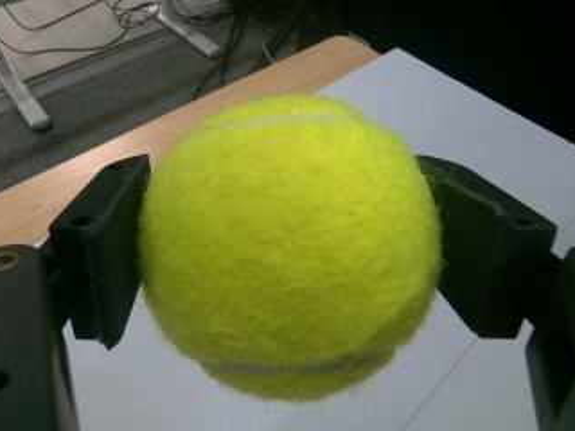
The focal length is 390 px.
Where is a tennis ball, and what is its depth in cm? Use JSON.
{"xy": [290, 230], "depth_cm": 7.4}
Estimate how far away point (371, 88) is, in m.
0.50
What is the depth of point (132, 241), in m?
0.09
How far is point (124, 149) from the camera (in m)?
0.45
